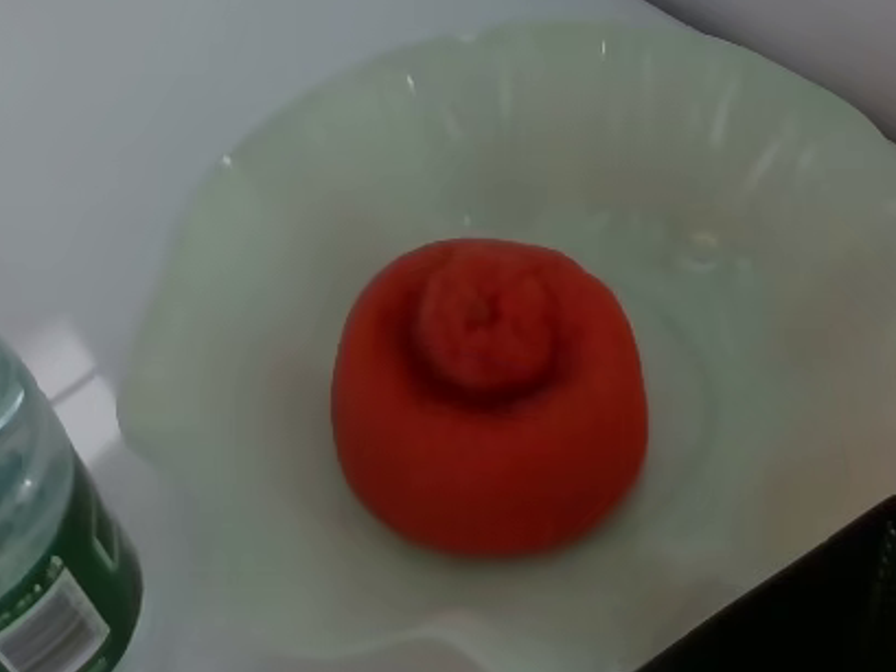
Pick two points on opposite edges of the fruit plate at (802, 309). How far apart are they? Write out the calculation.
Real size ≈ 21.1 cm
Edge pixels: (204, 529), (887, 145)
Size in pixels = √((887 - 204)² + (529 - 145)²) = 784 px
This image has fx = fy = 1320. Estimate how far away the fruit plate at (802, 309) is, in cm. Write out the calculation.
Distance = focal length × real size / size in pixels = 1320 × 21.1 / 784 = 35.5 cm
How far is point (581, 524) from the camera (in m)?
0.341
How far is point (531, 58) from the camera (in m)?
0.413
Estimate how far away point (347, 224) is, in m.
0.395
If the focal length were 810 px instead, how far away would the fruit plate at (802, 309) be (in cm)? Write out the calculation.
Distance = focal length × real size / size in pixels = 810 × 21.1 / 784 = 21.8 cm
